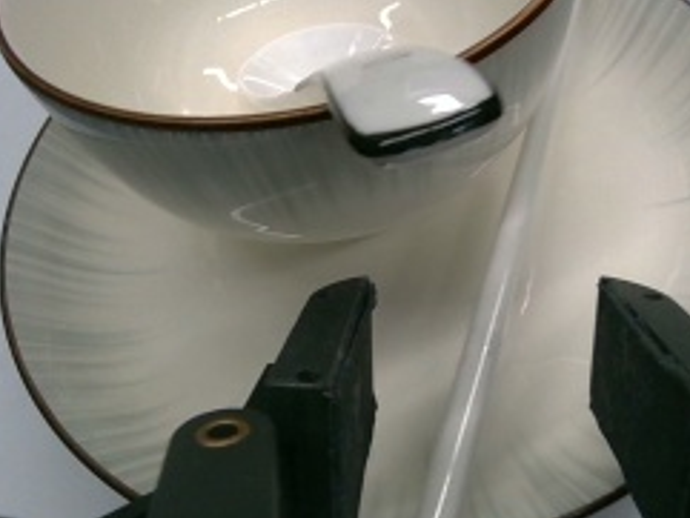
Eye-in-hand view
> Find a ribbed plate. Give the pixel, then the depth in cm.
(104, 276), 16 cm
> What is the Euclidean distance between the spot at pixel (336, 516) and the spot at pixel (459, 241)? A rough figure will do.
9 cm
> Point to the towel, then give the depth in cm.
I can't find the towel in this picture.
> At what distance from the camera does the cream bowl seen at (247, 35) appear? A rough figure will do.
16 cm
